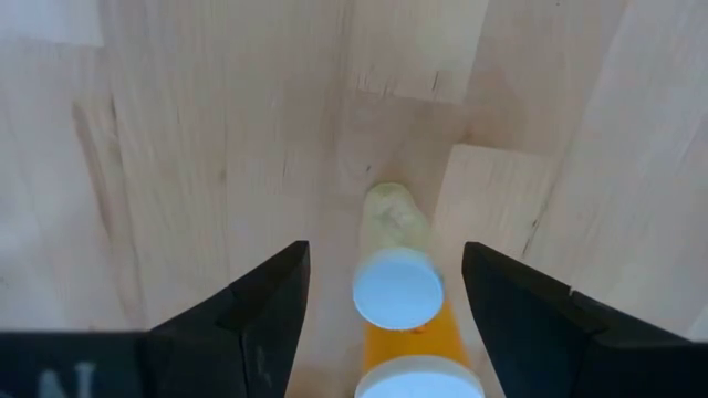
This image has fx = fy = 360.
the small bottle at pixel 416,360 vs the white cap at pixel 399,289 closer to fingers:
white cap
